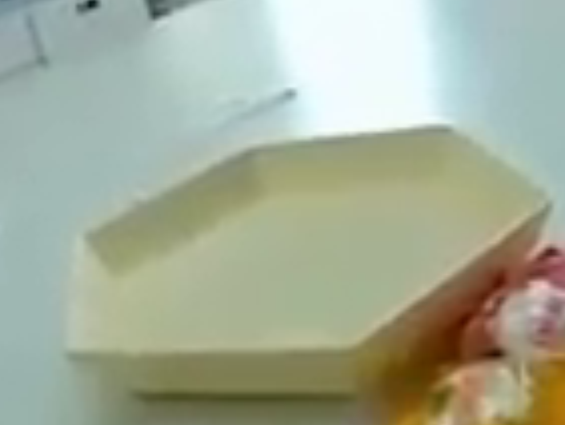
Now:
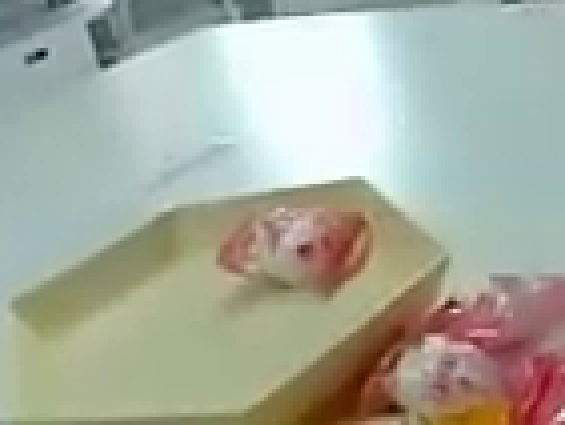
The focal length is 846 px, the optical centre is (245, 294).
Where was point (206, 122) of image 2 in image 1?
[273, 69]
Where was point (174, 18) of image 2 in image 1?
out of view
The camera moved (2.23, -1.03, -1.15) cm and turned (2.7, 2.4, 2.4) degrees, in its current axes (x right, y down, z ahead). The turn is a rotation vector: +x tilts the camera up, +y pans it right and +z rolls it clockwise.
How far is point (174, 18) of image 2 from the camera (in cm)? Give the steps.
Same point in image 1: out of view, so can't triangulate
Depth: about 293.5 cm
